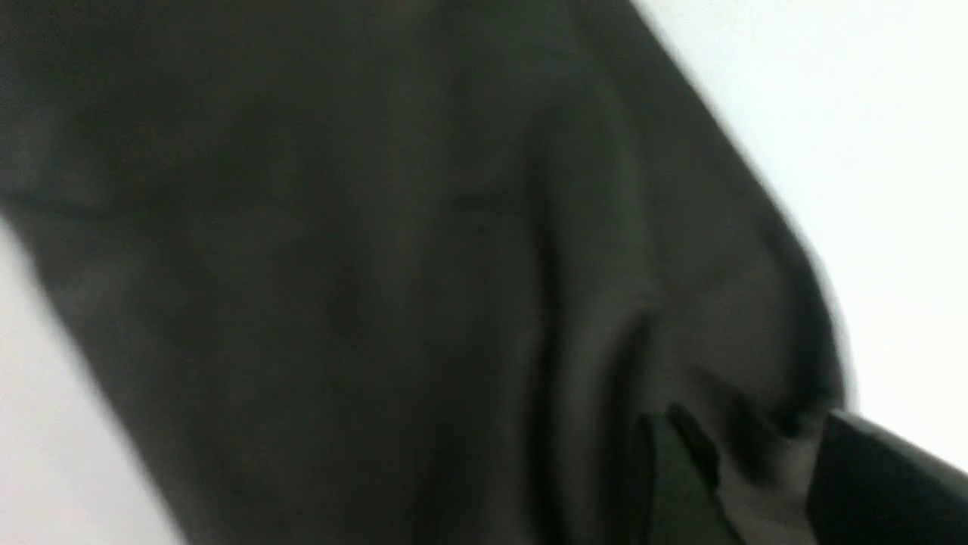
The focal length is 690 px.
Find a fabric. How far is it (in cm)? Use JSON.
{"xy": [411, 244], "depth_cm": 25.8}
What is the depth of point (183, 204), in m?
0.253
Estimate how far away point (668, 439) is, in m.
0.107
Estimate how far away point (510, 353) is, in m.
0.250
